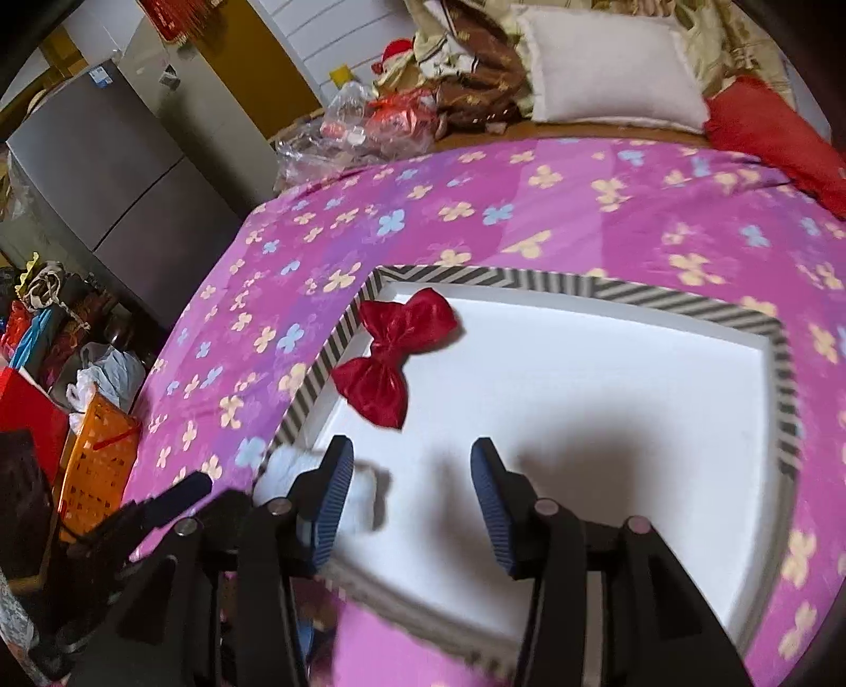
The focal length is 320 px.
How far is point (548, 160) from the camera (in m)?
0.334
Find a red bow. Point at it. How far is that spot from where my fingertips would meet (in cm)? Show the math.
Where the fingertips would meet: at (410, 450), depth ~ 12.9 cm
Red bow: at (371, 382), depth ~ 23.4 cm
Forward = object depth - fingertip depth = 23.4 - 12.9 = 10.5 cm
Right of the fingertips ~ -2.8 cm
Down from the fingertips ~ -2.1 cm
Distance = sqrt(forward**2 + right**2 + down**2) = sqrt(10.5**2 + (-2.8)**2 + (-2.1)**2) = 11.1 cm
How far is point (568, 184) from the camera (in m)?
0.291
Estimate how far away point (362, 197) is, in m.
0.486
